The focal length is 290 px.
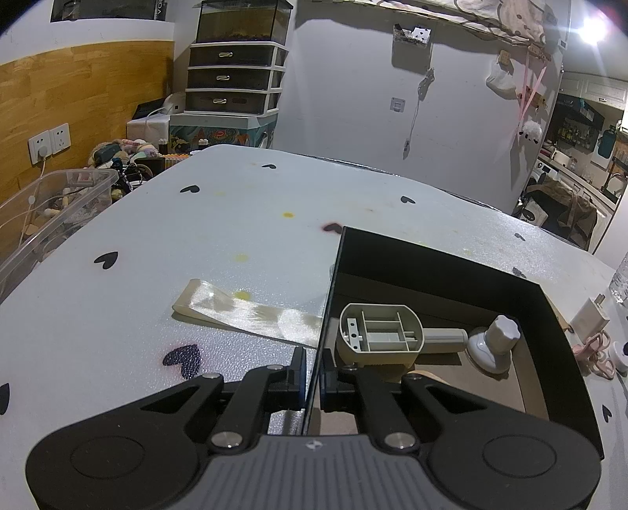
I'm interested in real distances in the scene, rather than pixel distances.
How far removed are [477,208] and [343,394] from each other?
1.932ft

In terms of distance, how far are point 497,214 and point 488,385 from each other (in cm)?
49.1

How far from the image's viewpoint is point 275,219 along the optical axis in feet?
1.16

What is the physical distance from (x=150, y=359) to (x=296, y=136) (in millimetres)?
1166

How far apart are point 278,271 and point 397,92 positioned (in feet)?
3.48

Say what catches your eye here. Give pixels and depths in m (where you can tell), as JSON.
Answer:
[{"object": "clear plastic bin", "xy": [43, 220]}, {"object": "white knob", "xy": [497, 341], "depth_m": 0.212}, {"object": "black box", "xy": [451, 263], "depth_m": 0.224}, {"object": "shiny ribbon strip", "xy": [251, 312], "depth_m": 0.234}]

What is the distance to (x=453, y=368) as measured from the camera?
8.57 inches

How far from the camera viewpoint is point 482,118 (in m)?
0.90

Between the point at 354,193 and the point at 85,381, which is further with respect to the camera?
the point at 354,193

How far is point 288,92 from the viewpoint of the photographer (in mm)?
1010

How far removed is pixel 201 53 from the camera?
746 mm

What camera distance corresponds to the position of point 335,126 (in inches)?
42.26

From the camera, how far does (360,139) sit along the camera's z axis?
108.5 centimetres

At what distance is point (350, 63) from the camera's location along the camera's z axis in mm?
892

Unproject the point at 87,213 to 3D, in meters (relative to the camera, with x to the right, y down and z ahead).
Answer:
(-0.378, -0.122, 0.370)

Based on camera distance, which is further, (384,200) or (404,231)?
(384,200)

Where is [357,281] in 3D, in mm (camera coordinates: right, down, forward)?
(38, -4, 248)

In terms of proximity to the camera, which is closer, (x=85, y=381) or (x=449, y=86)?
(x=85, y=381)
